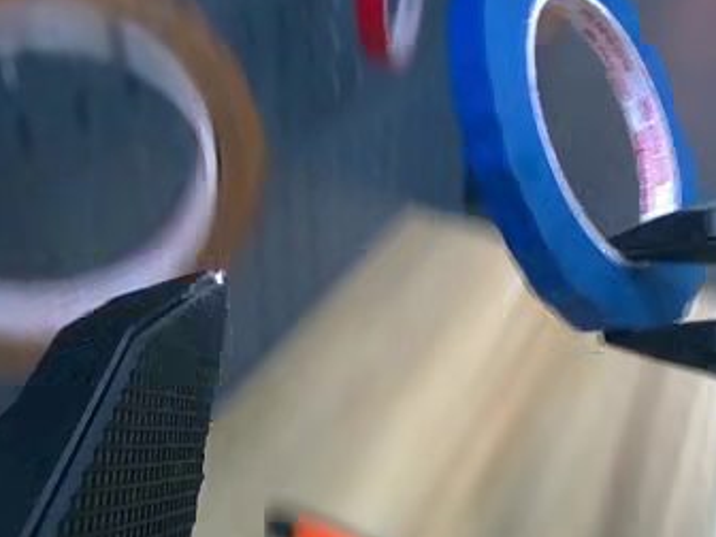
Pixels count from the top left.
1. Estimate the distance between the camera and the spot at pixel (39, 135). In centimeters, please.
approximately 24.5 cm
2. Estimate the distance between the camera and the spot at pixel (388, 188). In centimeters, please.
approximately 51.6 cm
3. Estimate the distance between the camera and the spot at pixel (303, 527). In centimeters, please.
approximately 34.5 cm
